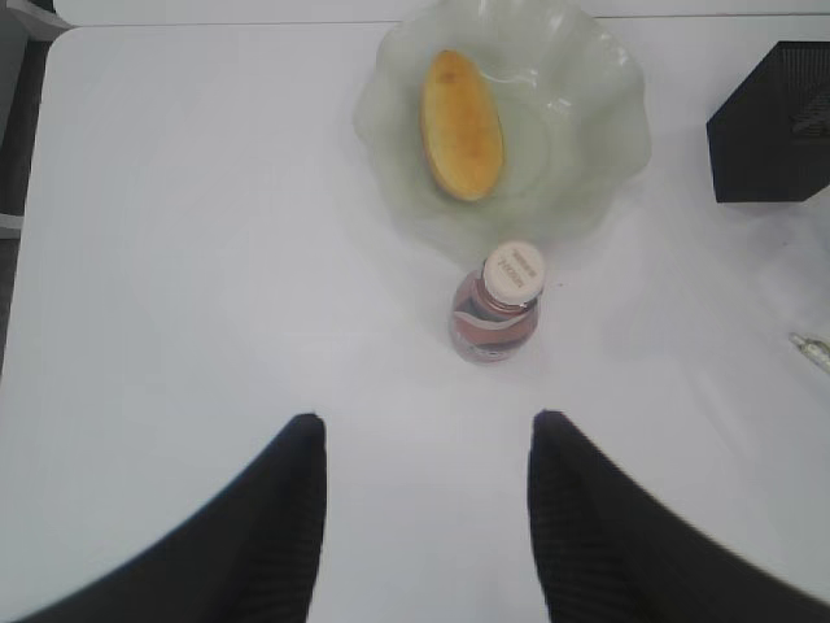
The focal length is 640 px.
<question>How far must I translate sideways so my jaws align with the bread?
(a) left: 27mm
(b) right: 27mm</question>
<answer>b</answer>
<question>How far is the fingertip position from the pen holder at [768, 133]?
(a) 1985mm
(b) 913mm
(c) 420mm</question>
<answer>c</answer>
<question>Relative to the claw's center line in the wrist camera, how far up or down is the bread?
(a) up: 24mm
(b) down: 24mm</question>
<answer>a</answer>
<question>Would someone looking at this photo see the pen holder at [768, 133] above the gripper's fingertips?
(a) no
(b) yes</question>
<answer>b</answer>
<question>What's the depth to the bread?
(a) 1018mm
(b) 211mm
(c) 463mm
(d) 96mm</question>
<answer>c</answer>
